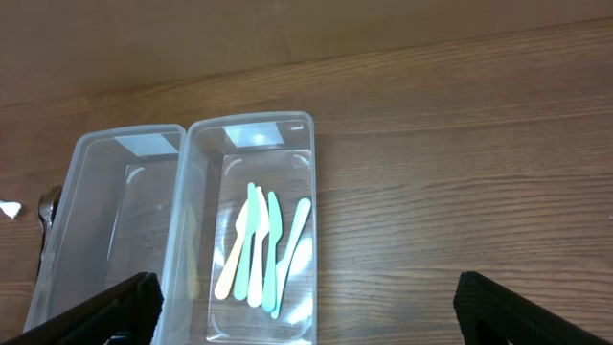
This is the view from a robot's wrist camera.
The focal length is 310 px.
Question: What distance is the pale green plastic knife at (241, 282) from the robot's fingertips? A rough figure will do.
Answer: 39 cm, roughly.

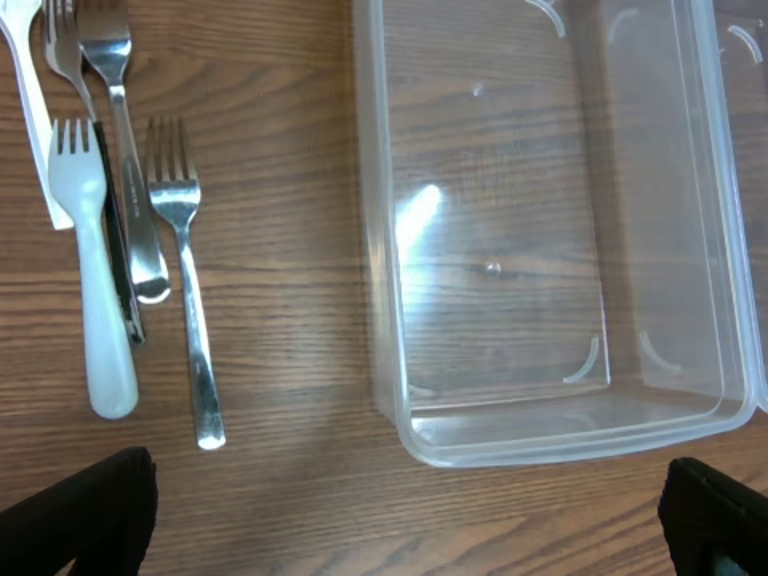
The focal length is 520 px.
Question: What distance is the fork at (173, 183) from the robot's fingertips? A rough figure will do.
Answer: 24 cm, roughly.

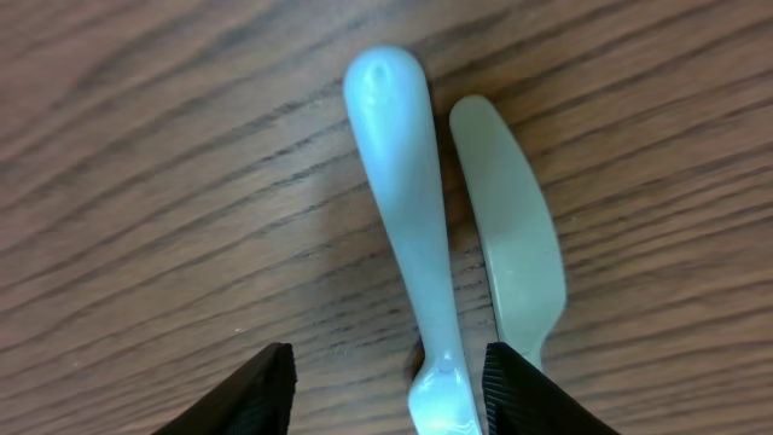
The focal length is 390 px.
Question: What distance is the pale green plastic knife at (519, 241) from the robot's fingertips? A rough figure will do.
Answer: 5 cm, roughly.

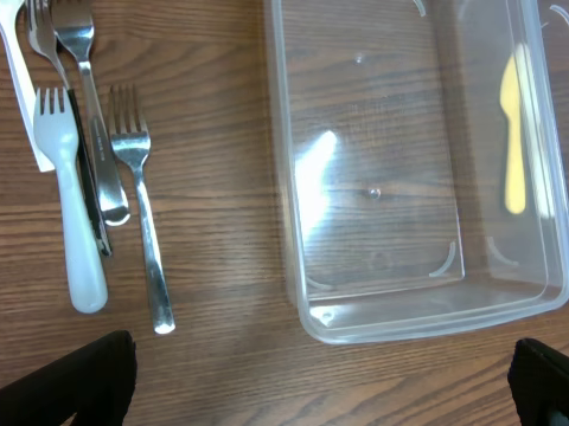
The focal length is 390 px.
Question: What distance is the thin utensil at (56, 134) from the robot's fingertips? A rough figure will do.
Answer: 26 cm, roughly.

